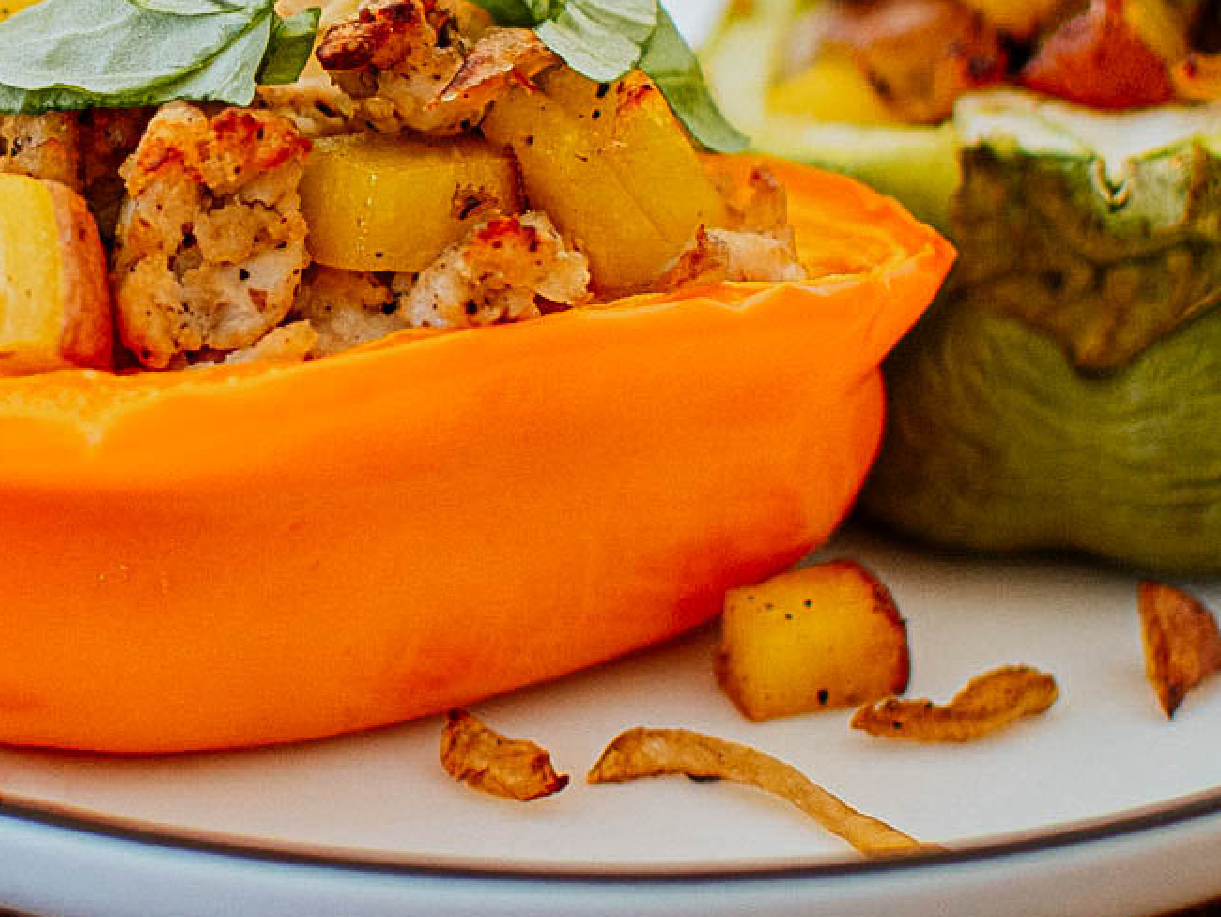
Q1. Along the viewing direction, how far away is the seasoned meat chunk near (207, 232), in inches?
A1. In camera coordinates, the seasoned meat chunk near (207, 232) has a depth of 11.9in.

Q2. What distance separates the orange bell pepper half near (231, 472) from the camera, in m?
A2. The orange bell pepper half near (231, 472) sits 0.297m from the camera.

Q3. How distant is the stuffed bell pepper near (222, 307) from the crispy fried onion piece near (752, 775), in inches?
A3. The stuffed bell pepper near (222, 307) lies at a distance from the crispy fried onion piece near (752, 775) of about 1.9in.

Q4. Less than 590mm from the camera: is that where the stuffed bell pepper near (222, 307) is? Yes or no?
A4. yes

